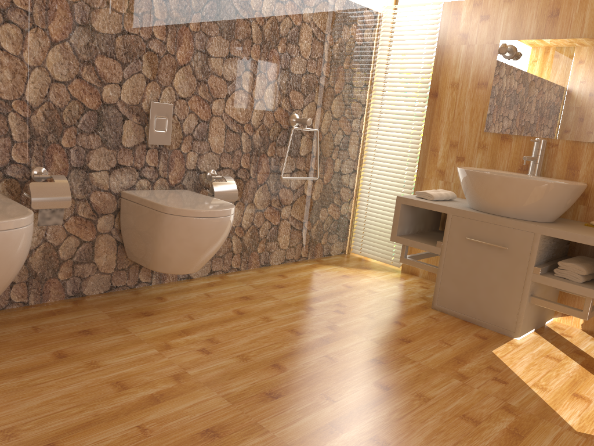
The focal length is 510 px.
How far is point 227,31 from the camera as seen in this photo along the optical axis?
2.65 m

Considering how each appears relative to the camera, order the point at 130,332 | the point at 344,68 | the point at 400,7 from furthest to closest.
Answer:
the point at 400,7
the point at 344,68
the point at 130,332

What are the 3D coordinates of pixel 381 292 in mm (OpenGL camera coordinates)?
(495, -407, -3017)

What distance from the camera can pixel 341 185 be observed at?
359 centimetres

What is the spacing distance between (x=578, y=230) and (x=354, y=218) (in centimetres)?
165

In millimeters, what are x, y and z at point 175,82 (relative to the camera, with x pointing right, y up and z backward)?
(-591, 681, -2500)

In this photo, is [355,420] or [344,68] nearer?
[355,420]

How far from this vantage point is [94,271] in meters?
2.41

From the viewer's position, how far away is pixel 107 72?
7.39ft

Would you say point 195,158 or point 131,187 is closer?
point 131,187

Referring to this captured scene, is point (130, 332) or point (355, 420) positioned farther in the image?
point (130, 332)

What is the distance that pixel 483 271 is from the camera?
2614 mm

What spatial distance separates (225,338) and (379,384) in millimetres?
663

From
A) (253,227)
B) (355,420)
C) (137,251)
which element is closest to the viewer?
(355,420)

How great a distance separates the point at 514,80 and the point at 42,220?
255 centimetres

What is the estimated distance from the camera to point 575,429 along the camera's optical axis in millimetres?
1756

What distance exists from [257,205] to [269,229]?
0.19 metres

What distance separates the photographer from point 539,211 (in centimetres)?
249

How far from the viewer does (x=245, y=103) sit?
2834mm

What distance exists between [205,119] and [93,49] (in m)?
0.65

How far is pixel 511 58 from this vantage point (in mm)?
2935

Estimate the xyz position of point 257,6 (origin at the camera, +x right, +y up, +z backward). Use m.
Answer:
(-0.21, 1.16, -2.75)

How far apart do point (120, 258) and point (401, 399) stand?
147 cm
